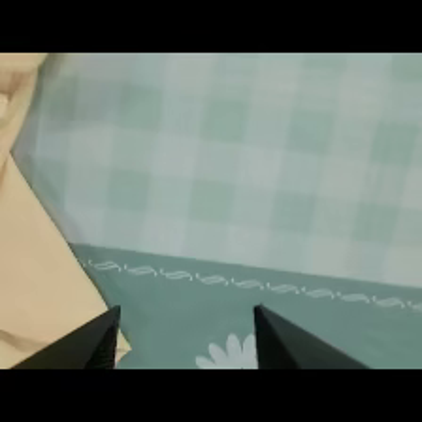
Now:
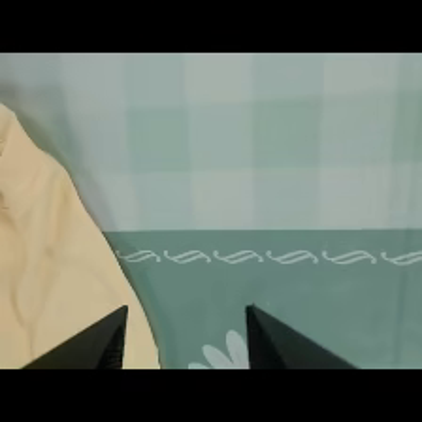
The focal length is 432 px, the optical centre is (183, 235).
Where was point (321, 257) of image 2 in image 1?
[300, 290]
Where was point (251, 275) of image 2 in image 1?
[252, 299]
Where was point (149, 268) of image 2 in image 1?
[182, 286]
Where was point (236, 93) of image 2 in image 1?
[267, 181]
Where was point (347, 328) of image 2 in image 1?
hidden
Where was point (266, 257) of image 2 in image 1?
[265, 287]
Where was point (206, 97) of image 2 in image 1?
[248, 179]
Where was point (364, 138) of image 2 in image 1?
[335, 222]
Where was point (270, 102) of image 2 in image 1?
[286, 190]
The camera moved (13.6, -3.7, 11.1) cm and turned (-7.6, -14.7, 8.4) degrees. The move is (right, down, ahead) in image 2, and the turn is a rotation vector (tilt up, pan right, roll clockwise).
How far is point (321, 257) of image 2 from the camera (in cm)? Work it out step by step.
In image 1: (300, 290)
Lens distortion: small
Without the rotation = (300, 290) rotated by (7.6, 14.7, -8.4) degrees = (433, 207)
Shift in x = 433 − 321 = 112 px
Pixels from centre = 433 − 183 = 250 px
Depth = (focal length × move right − pixels from centre × move ahead) ÷ shift = (432 × 13.6 − 250 × 11.1) ÷ 112 = (5875.2 − 2775) ÷ 112 = 3100.2 ÷ 112 = 27.7 cm
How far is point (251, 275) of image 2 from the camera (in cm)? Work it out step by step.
In image 1: (252, 299)
Lens distortion: small
Without the rotation = (252, 299) rotated by (7.6, 14.7, -8.4) degrees = (377, 224)
Shift in x = 377 − 251 = 126 px
Pixels from centre = 377 − 183 = 194 px
Depth = (focal length × move right − pixels from centre × move ahead) ÷ shift = (432 × 13.6 − 194 × 11.1) ÷ 126 = (5875.2 − 2153.4) ÷ 126 = 3721.8 ÷ 126 = 29.5 cm
